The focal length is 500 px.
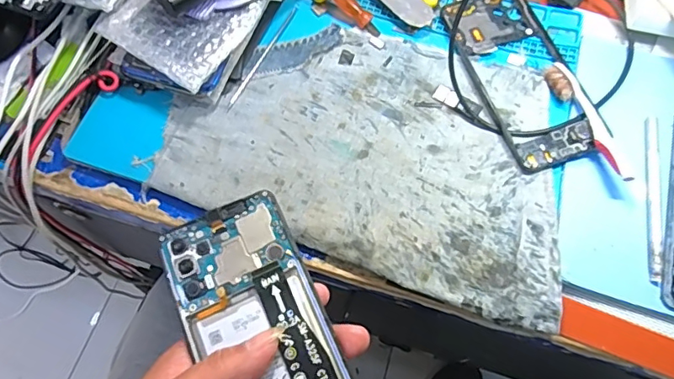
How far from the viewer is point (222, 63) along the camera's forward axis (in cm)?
36.0

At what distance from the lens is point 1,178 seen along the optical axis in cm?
37.2

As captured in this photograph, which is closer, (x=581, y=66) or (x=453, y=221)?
(x=453, y=221)

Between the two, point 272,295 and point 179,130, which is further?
point 179,130

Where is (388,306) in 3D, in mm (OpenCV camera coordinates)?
(75, 171, 762)

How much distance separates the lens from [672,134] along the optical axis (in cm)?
37.9

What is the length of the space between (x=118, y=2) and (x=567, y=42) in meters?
0.35

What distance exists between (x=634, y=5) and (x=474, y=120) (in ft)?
0.55

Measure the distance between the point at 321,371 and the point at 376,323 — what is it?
1.717 ft

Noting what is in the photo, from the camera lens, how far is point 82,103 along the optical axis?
1.250 feet

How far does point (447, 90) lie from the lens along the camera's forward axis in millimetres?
392

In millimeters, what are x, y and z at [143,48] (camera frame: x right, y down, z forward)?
(-140, -102, 356)

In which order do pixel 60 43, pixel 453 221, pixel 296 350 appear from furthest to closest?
pixel 60 43, pixel 453 221, pixel 296 350

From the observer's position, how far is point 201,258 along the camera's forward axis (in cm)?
28.3

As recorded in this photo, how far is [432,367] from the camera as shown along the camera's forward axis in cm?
107.7

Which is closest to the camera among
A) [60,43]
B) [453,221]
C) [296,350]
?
[296,350]

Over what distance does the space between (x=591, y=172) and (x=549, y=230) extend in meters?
0.06

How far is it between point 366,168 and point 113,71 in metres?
0.21

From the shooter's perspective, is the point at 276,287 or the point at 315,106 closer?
the point at 276,287

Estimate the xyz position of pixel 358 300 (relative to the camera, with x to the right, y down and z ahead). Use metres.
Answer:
(0.031, 0.160, 0.759)

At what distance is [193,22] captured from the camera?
365 millimetres

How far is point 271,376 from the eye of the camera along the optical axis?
0.860 ft

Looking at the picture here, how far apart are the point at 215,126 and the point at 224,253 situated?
12.4cm
